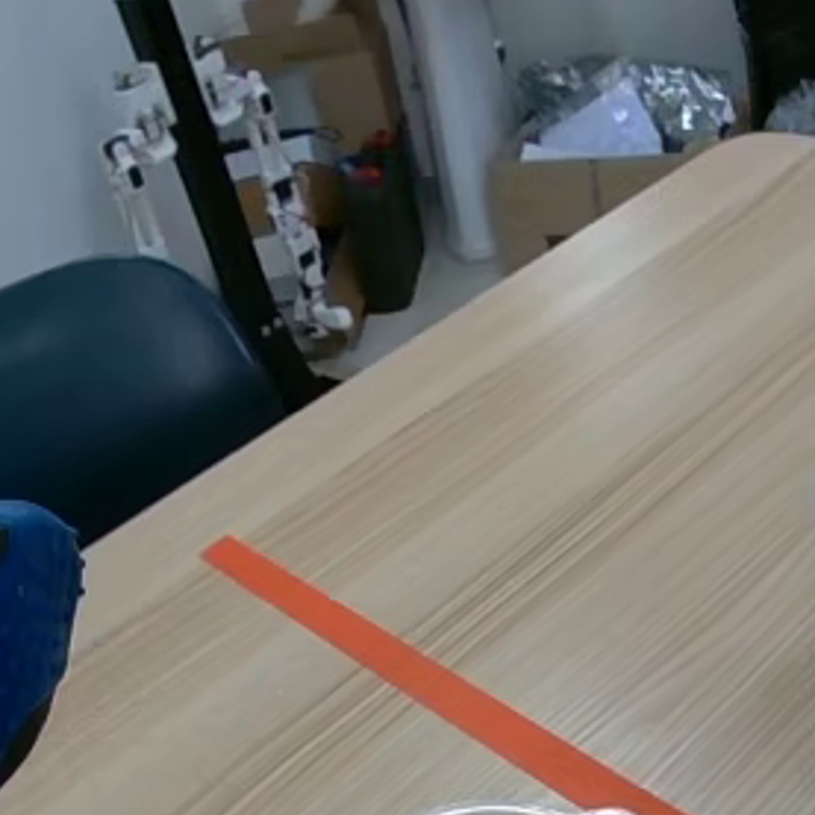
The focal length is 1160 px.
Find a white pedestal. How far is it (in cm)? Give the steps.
Location: (466, 89)
Edge pixels: (430, 114), (508, 99)
Apparent size = sqrt((508 - 430)^2 + (114 - 99)^2) = 79 px
Real size: about 16.9 cm
Distance = focal length * real size / apparent size = 1160 * 16.9 / 79 = 248.2 cm
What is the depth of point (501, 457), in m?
0.587
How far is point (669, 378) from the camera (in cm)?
61.3
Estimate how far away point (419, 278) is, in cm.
256.8
